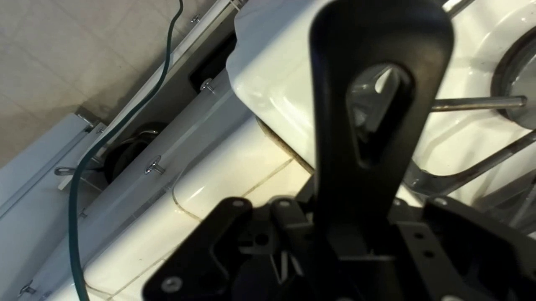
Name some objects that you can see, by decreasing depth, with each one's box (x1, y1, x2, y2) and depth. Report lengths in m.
white cabinet door: [0, 114, 105, 300]; 0.826 m
white cabinet door: [31, 71, 253, 300]; 0.420 m
white gas stove: [227, 0, 536, 204]; 0.203 m

